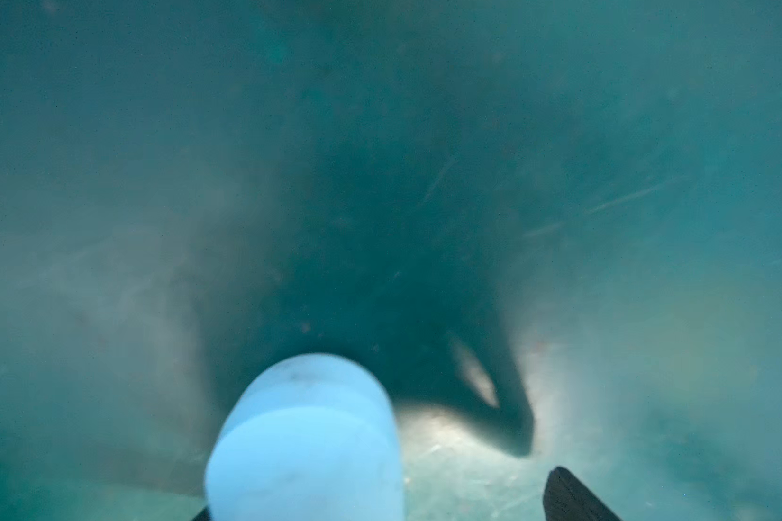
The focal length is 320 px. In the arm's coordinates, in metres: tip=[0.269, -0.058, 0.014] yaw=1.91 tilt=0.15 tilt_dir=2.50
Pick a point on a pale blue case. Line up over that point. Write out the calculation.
Pale blue case: at (305, 461)
Where the gripper would land: (393, 475)
Offset right in the image: about -0.019 m
Offset up in the image: about 0.036 m
Image right, in the arm's axes = (cos(yaw), sin(yaw)) = (cos(1.91), sin(1.91)) = (-0.333, 0.943)
Image up, in the arm's axes = (-sin(yaw), cos(yaw)) = (-0.943, -0.333)
Move = offset right * image right + offset up * image up = -0.019 * (-0.333, 0.943) + 0.036 * (-0.943, -0.333) = (-0.028, -0.030) m
Goal = tip + move = (0.269, -0.058) + (-0.028, -0.030) = (0.241, -0.088) m
Distance to move = sqrt((-0.028)^2 + (-0.030)^2) = 0.041 m
Lined up before the move (within 0.02 m)? 0.041 >= 0.02, so no
